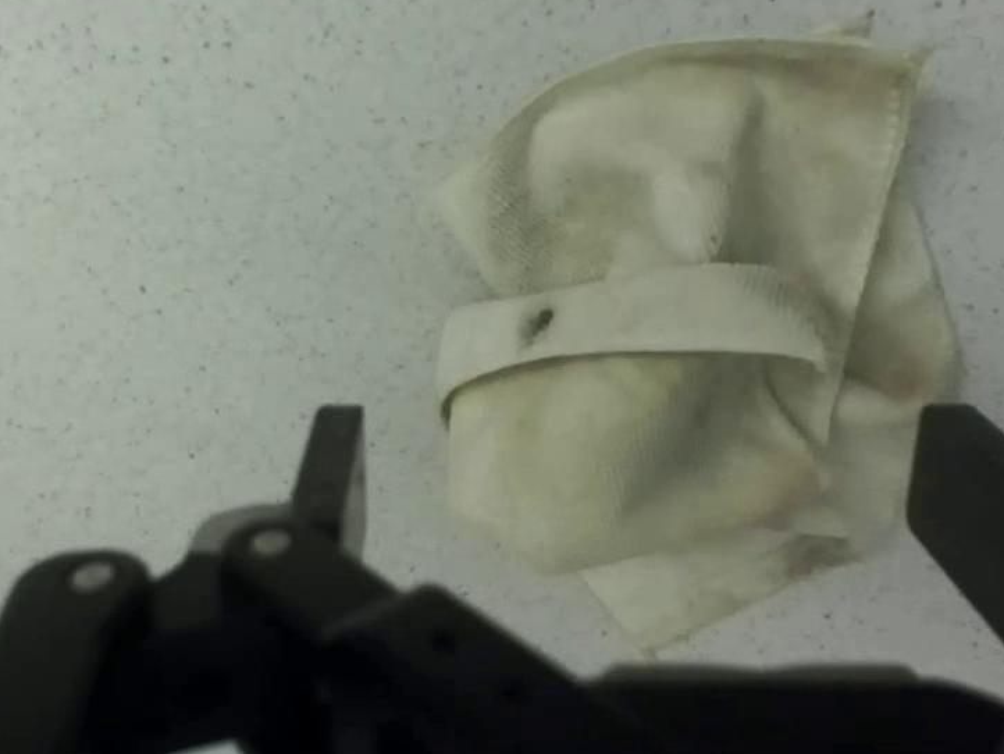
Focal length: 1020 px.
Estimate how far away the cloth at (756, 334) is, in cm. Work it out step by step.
True size ≈ 16.1 cm
Endpoints: (438, 369), (944, 314)
Size in the image = sqrt((944 - 438)^2 + (369 - 314)^2) = 509 px
Depth = focal length * true size / size in the image = 1020 * 16.1 / 509 = 32.3 cm
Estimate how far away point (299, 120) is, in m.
0.325
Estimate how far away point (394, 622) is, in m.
0.094
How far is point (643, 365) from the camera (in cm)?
30.3
